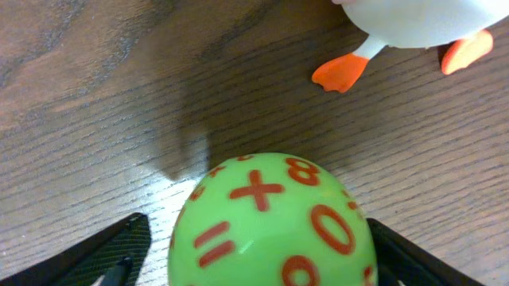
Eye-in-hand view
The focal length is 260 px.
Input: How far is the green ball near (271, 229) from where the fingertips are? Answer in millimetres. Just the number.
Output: 40
